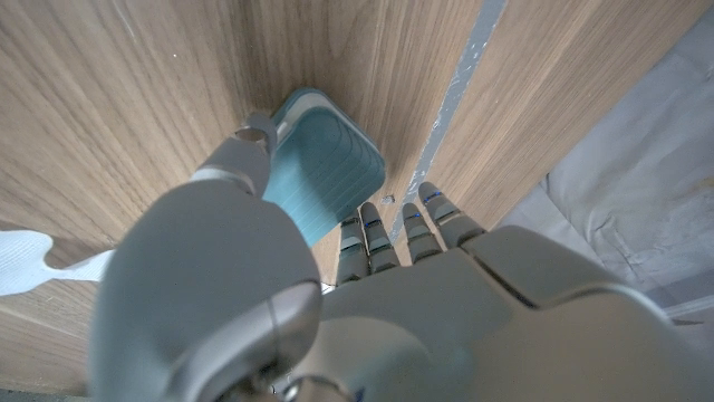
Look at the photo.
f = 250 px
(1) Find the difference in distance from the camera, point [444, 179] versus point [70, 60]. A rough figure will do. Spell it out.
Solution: eighteen centimetres
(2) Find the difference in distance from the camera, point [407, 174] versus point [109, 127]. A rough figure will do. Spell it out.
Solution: thirteen centimetres
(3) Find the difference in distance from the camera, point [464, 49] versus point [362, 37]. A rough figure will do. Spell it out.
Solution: three centimetres
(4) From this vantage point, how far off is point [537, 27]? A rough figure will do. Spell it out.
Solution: eighteen centimetres
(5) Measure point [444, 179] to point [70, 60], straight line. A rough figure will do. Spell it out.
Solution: twenty-nine centimetres
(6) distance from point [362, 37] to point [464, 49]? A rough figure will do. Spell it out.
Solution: eight centimetres
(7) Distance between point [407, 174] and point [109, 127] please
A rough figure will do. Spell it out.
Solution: twenty-two centimetres
